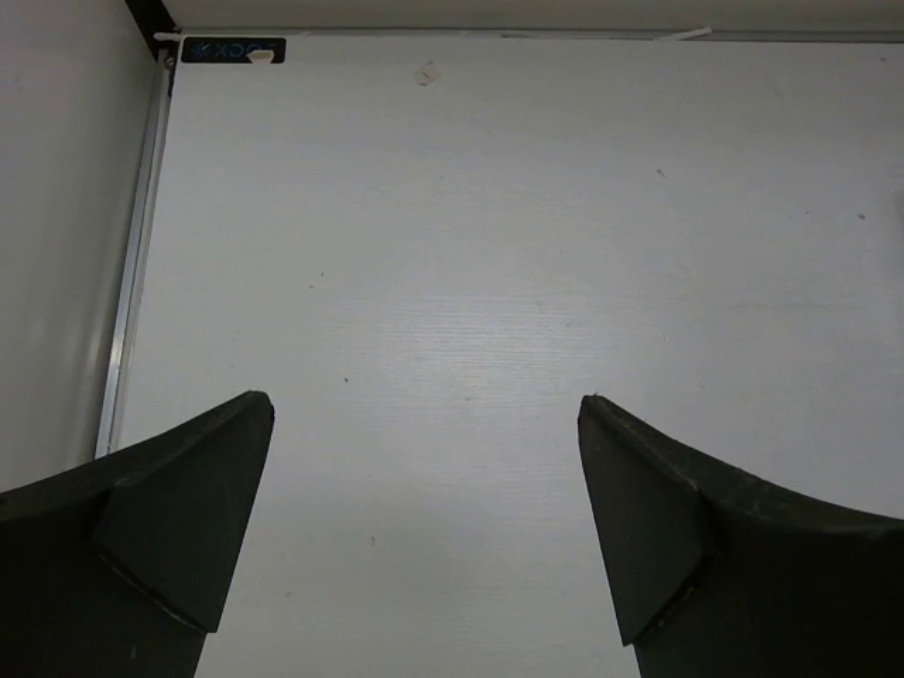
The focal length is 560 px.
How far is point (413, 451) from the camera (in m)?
0.48
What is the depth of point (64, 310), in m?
0.48
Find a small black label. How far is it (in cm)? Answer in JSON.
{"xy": [199, 50], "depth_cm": 59.1}
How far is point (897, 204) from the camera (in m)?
0.56
